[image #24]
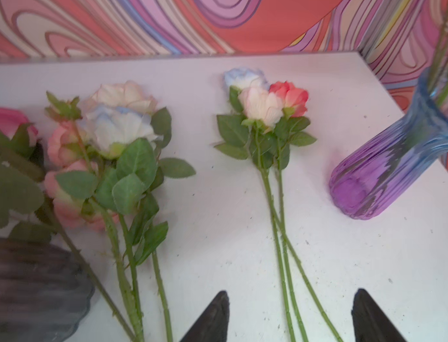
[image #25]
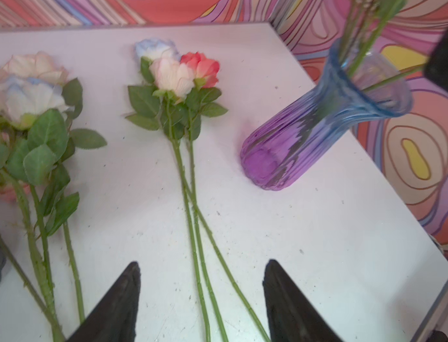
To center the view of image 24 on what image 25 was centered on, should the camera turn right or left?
Right.
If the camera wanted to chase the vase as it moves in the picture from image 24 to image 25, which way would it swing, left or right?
Left.
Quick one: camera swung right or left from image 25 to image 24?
Left.
